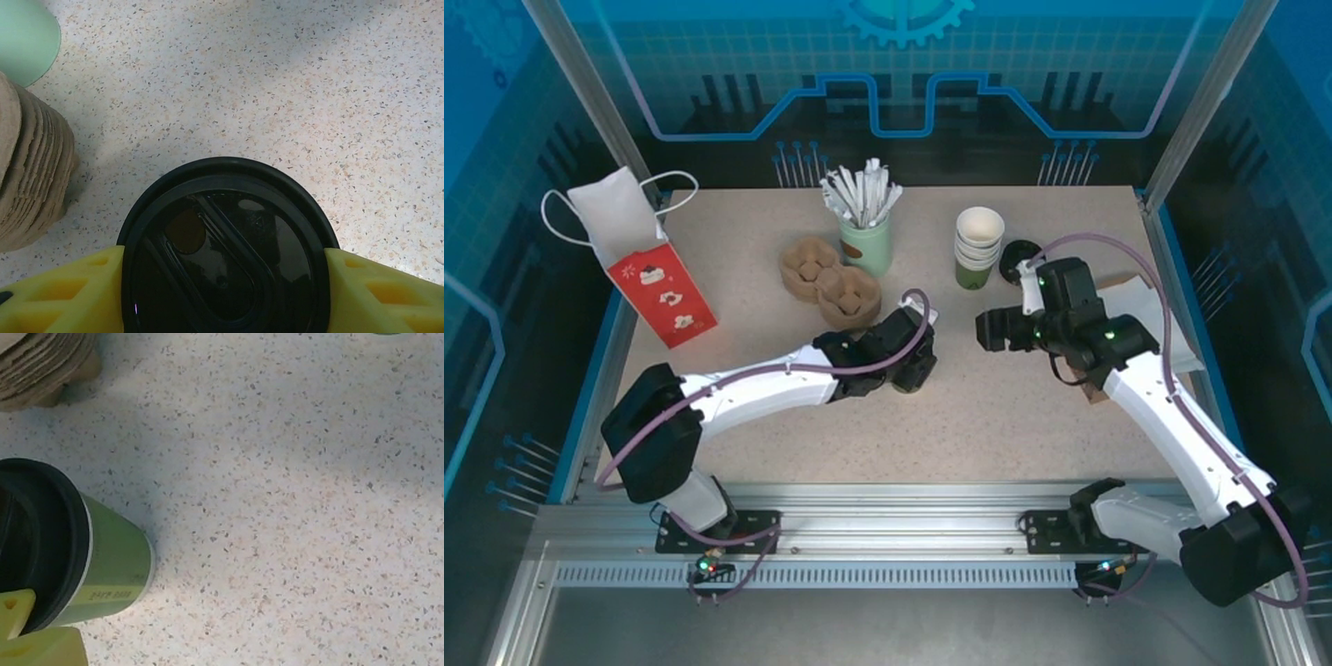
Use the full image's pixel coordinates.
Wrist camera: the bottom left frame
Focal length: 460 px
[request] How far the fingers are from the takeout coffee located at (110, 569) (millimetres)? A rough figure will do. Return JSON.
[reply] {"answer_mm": 168}
